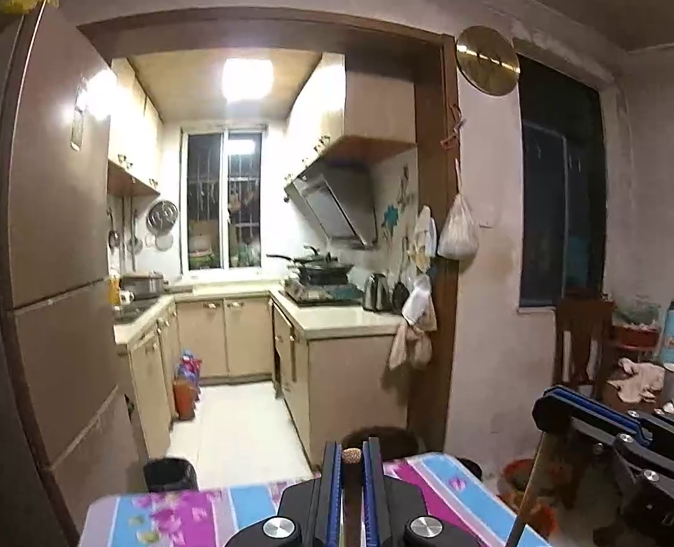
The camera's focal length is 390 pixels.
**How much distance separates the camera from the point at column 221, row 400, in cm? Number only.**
277.7

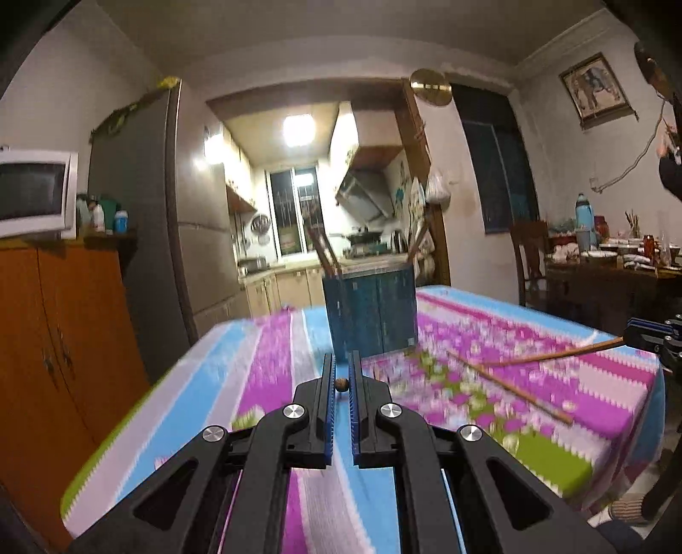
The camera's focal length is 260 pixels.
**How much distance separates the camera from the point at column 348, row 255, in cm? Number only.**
256.0

